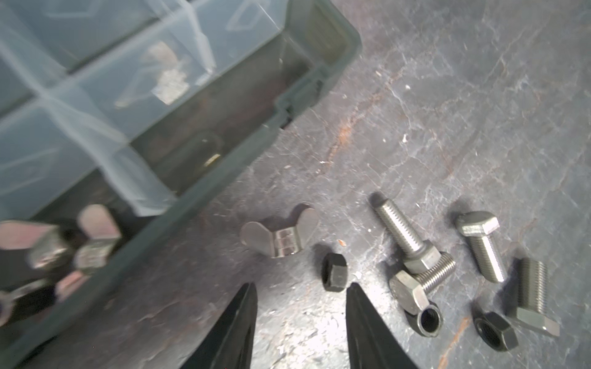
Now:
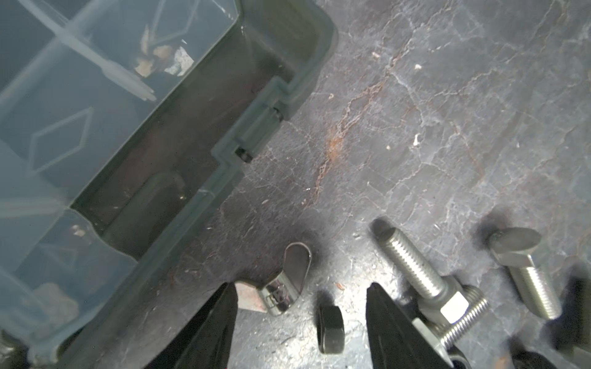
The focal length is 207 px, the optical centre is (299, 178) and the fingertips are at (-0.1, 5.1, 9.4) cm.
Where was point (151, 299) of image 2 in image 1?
[181, 234]
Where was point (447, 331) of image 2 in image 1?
[426, 281]
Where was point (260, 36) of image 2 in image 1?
[297, 45]
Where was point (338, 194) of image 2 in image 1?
[345, 169]
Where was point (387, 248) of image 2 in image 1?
[380, 213]
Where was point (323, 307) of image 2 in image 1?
[329, 254]
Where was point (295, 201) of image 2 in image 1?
[311, 170]
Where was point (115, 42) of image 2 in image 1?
[209, 22]
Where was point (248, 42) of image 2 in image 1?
[287, 48]
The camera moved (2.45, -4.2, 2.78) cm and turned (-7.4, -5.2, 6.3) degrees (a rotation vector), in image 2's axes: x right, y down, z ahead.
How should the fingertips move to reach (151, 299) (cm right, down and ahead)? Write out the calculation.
Match in image 1: (181, 234)
Lens distortion: small
Corrected for the turn = (181, 234) rotated by (7.4, 5.2, -6.3) degrees = (212, 215)
Disparity in y = 215 - 299 = -84 px
Pixels from centre = 215 - 178 = 37 px
Depth = (focal length × move down - pixels from centre × move ahead) / disparity = (207 × (-4.2) - 37 × 2.78) / (-84) = (-869.4 - 102.86) / (-84) = -972.26 / (-84) = 11.6 cm
Right of the camera ≈ -8.3 cm
Down from the camera ≈ 6.4 cm
Offset = (right, down, depth) - fingertips = (-8.3, 6.4, 11.6) - (-0.1, 5.1, 9.4) = (-8.2, 1.3, 2.2) cm
If I closed now, would that point be between the fingertips? no
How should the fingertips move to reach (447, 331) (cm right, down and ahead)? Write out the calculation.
Match in image 1: (426, 281)
Lens distortion: small
Corrected for the turn = (426, 281) rotated by (7.4, 5.2, -6.3) degrees = (455, 239)
Disparity in y = 239 - 331 = -92 px
Pixels from centre = 239 - 178 = 61 px
Depth = (focal length × move down - pixels from centre × move ahead) / disparity = (207 × (-4.2) - 61 × 2.78) / (-92) = (-869.4 - 169.58) / (-92) = -1038.98 / (-92) = 11.3 cm
Right of the camera ≈ 8.1 cm
Down from the camera ≈ 7.9 cm
Offset = (right, down, depth) - fingertips = (8.1, 7.9, 11.3) - (-0.1, 5.1, 9.4) = (8.2, 2.8, 1.9) cm
If I closed now, would that point be between the fingertips? no
